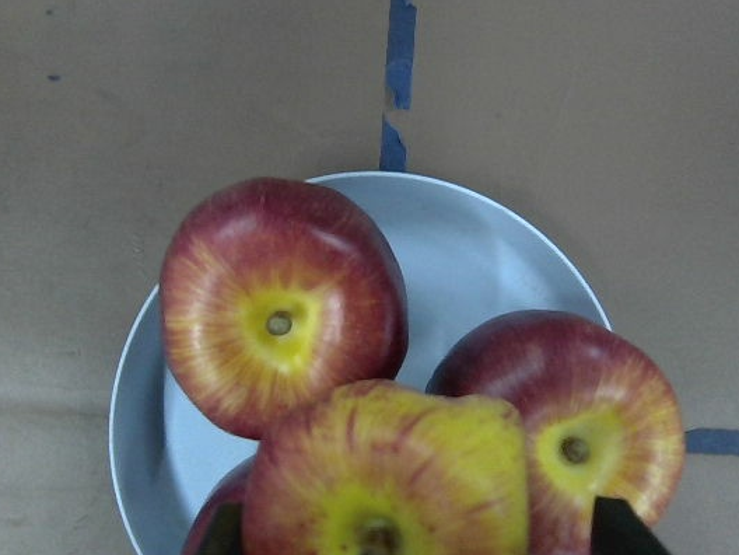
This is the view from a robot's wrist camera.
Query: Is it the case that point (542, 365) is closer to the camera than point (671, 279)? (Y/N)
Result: Y.
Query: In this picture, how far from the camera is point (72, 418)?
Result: Looking through the camera, point (72, 418) is about 258 mm away.
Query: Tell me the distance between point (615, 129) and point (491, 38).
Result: Point (615, 129) and point (491, 38) are 64 mm apart.
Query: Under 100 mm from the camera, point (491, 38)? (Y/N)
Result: N.
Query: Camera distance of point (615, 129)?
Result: Seen from the camera, point (615, 129) lies at a depth of 269 mm.
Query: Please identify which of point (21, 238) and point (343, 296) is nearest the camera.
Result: Between point (343, 296) and point (21, 238), the nearer to the camera turns out to be point (343, 296).
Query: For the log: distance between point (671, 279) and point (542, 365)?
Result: Point (671, 279) and point (542, 365) sit about 107 mm from each other.
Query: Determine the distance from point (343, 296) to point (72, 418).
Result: As the crow flies, point (343, 296) to point (72, 418) is 142 mm.
